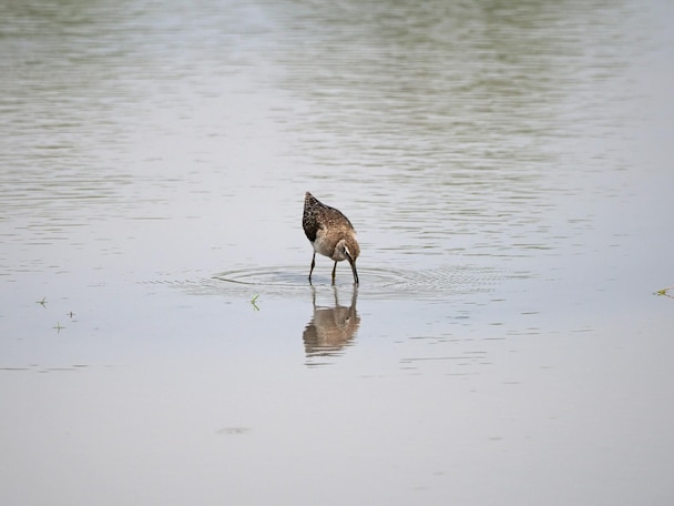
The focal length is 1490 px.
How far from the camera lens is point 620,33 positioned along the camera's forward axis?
3490 centimetres

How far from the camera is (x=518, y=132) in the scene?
21857mm

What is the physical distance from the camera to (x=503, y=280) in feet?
43.4

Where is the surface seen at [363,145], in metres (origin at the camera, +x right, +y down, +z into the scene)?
(0.37, -1.50, 20.94)

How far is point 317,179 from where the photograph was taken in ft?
60.7

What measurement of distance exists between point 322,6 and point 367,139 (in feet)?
69.1

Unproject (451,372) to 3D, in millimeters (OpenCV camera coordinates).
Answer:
(787, 818, 10234)

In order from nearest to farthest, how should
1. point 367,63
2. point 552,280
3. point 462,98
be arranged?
point 552,280, point 462,98, point 367,63

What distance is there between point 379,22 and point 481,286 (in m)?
24.7

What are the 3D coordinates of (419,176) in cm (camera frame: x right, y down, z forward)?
(103, -95, 1858)

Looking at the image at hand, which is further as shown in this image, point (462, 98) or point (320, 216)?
point (462, 98)

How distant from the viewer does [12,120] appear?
75.7ft

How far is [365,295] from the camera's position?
1280 cm

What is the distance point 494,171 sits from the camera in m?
18.9

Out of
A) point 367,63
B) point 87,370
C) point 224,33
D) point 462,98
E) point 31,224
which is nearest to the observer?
point 87,370

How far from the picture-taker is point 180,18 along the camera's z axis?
39722mm

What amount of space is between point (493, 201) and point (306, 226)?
3.71m

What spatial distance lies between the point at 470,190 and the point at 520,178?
1.04 meters

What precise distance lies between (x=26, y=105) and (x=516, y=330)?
1503 cm

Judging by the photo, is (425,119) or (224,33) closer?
(425,119)

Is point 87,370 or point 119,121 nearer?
point 87,370

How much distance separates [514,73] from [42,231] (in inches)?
560

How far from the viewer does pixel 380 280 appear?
43.9 ft
